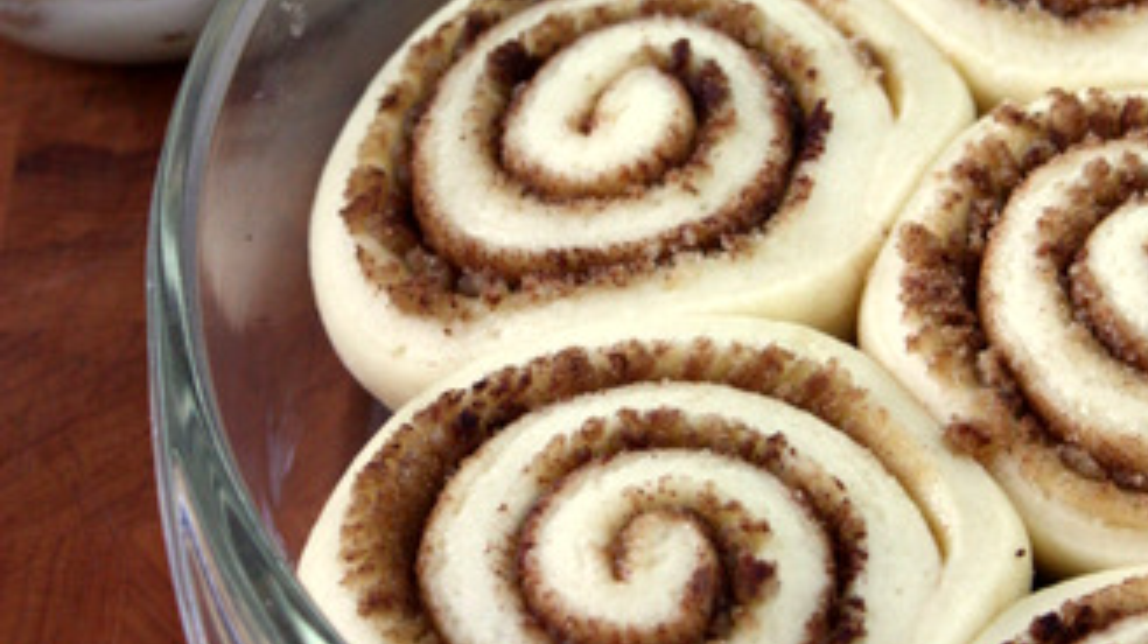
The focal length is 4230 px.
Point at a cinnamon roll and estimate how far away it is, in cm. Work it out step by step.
Position in the image: (673, 586)
Edge pixels: (316, 530), (967, 635)
Size in pixels = √((967 - 316)² + (635 - 530)²) = 659 px
Actual size ≈ 7.5 cm
Distance from the camera = focal length · actual size / size in pixels = 4230 · 7.5 / 659 = 48.1 cm
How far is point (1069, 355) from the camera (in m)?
0.499
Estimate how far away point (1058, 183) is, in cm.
51.9
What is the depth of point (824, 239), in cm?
52.0
